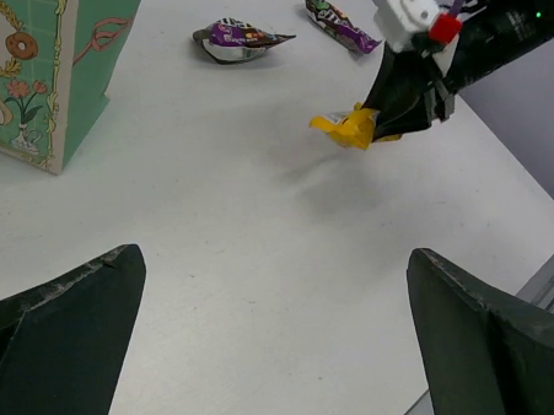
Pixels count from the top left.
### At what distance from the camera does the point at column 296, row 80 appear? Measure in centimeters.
62.5 centimeters

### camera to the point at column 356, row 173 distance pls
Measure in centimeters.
57.4 centimeters

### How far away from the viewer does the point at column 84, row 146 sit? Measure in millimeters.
440 millimeters

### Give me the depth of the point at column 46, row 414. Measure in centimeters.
9.4 centimeters

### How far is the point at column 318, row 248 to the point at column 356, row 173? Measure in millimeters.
130 millimeters

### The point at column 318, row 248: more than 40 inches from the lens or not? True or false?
false

